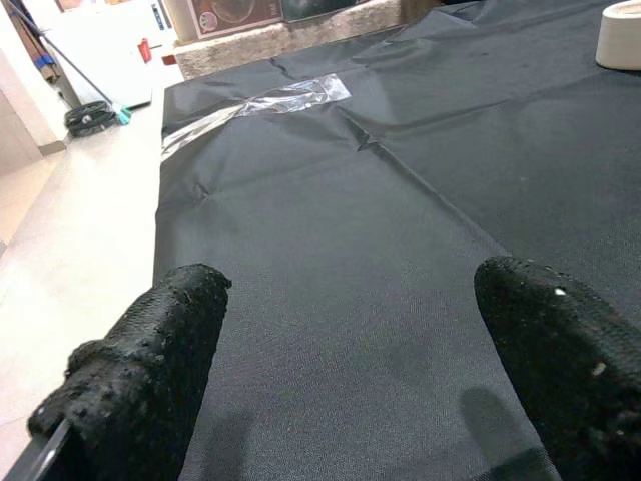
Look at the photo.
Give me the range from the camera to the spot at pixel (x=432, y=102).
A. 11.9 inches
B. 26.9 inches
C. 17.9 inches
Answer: A
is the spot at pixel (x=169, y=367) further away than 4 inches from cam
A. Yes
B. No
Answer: B
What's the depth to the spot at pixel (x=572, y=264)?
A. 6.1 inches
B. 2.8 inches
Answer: A
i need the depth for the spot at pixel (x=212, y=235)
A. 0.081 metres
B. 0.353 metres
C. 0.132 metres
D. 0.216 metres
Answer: D
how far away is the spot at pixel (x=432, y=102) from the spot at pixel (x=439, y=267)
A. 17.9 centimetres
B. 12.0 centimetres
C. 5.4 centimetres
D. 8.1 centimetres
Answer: A
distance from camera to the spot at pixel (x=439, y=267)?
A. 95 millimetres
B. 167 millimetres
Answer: B
